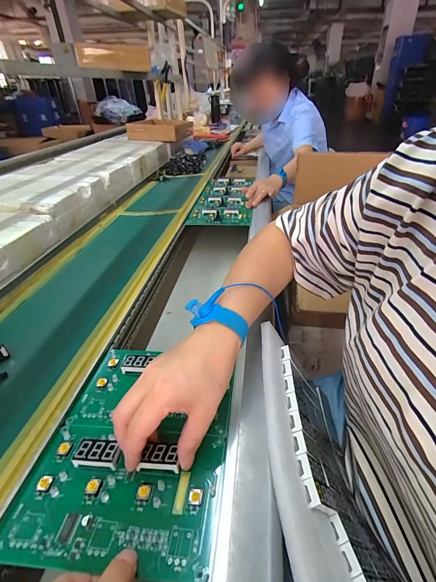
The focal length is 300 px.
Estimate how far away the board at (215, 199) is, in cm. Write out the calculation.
Opposite edges: (187, 217), (252, 217)
True size ≈ 19.7 cm
Apparent size = 252 − 187 = 65 px
Depth = focal length × true size / apparent size = 300 × 19.7 / 65 = 90.9 cm
